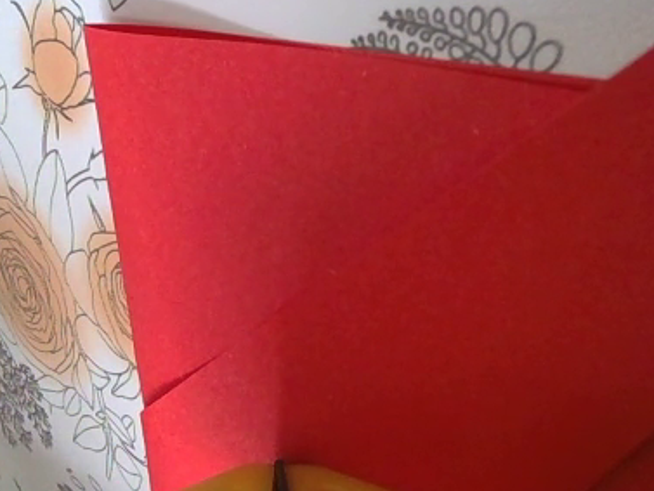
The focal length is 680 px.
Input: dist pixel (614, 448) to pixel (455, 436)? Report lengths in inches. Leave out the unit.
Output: 0.6
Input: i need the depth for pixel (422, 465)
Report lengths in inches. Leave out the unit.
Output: 2.9
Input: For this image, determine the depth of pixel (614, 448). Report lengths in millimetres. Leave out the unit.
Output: 60
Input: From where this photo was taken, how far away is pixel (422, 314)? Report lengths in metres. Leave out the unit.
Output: 0.067
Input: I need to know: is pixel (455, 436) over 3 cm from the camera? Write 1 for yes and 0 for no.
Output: 1
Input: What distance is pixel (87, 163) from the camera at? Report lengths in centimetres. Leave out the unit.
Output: 10.1
